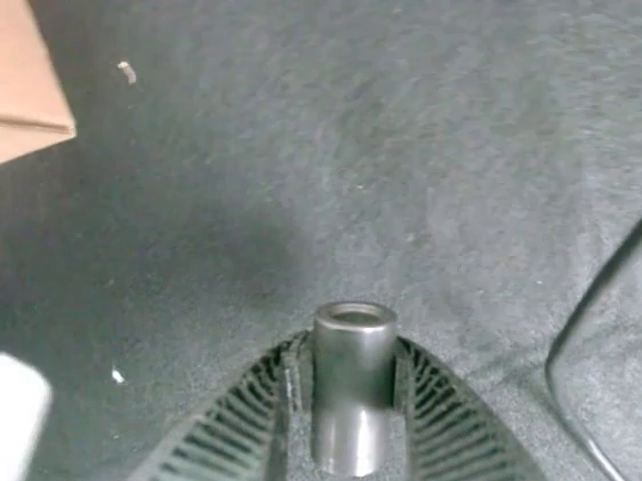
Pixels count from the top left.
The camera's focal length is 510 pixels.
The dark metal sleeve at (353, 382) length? 41 millimeters
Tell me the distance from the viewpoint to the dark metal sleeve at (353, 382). 115 millimeters
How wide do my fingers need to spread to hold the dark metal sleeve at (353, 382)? 19 millimeters
